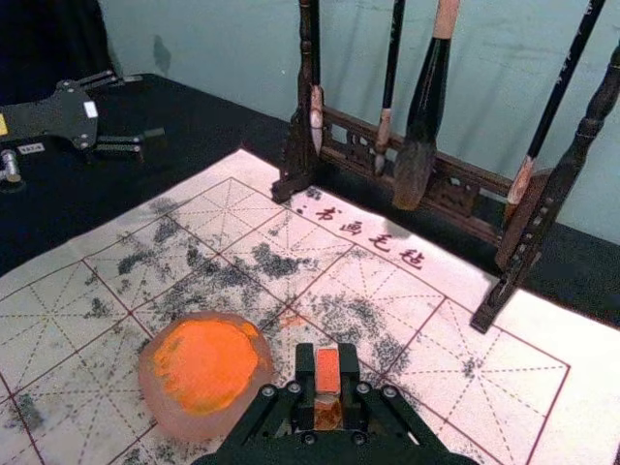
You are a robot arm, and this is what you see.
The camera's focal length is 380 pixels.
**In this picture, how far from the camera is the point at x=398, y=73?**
17.2in

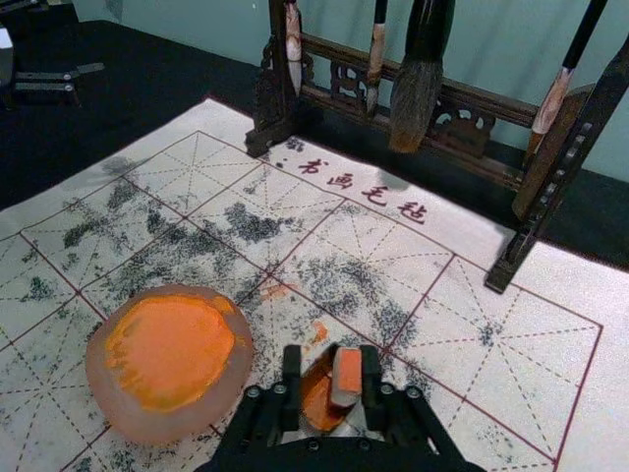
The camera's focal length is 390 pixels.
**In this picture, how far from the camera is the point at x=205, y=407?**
8.2in

